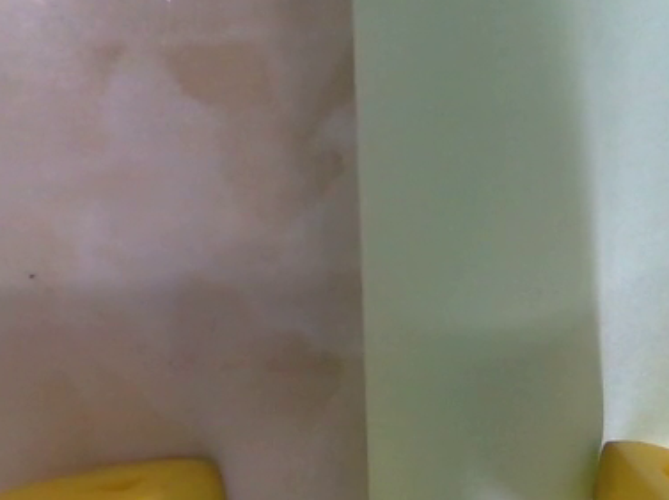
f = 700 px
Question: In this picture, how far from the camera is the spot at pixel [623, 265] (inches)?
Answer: 3.3

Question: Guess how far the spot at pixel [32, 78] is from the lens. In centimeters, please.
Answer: 6.9

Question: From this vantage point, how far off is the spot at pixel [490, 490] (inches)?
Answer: 3.7

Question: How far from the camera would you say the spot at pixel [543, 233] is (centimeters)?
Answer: 8.1

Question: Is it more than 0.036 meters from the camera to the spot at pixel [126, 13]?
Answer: Yes.

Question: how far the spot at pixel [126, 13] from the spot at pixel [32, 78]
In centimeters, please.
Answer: 1.1

